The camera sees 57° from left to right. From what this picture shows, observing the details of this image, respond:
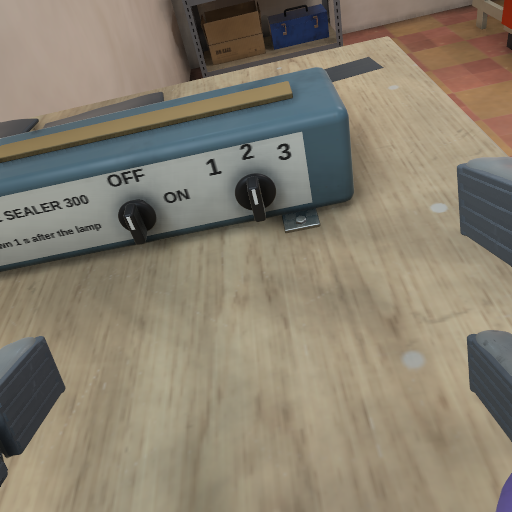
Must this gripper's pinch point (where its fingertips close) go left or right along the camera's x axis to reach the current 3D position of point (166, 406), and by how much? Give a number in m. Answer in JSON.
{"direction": "left", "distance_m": 0.043}

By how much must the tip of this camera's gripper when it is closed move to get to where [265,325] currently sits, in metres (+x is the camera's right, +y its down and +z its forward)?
(0.006, 0.017, 0.109)

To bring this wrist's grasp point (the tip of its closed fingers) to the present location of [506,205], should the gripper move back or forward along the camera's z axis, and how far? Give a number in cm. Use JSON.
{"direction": "back", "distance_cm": 4.0}

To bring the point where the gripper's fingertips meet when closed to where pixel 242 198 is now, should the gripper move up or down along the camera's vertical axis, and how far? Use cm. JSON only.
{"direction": "up", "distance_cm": 5.7}

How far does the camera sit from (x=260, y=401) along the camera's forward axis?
0.220 m

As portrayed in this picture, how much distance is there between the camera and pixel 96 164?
29.0 cm

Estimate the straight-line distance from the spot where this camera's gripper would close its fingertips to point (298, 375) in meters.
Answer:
0.091

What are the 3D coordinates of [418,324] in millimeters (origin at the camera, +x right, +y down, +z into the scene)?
(82, 34, 235)

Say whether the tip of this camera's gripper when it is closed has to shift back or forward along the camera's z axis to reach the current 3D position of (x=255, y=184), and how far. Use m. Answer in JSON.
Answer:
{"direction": "forward", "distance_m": 0.130}

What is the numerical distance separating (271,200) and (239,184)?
23 mm

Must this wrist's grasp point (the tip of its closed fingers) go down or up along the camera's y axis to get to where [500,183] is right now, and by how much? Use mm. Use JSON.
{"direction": "up", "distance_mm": 38}

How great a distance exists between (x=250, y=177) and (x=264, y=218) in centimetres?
2.6

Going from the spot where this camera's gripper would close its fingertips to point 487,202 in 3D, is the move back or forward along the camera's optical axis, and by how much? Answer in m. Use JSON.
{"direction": "back", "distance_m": 0.032}

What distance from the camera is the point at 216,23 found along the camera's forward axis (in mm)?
2861

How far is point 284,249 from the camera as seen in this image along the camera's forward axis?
299mm

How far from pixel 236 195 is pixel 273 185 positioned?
0.024 meters

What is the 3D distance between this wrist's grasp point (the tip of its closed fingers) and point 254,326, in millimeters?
111

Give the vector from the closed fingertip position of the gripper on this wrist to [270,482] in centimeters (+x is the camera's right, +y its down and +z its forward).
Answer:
(0.7, 7.1, 4.5)

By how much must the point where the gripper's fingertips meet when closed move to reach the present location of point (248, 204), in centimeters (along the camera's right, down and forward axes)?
(-0.4, -5.4, 14.9)

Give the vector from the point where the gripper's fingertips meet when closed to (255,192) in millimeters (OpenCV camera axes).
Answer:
(1, -58, 129)
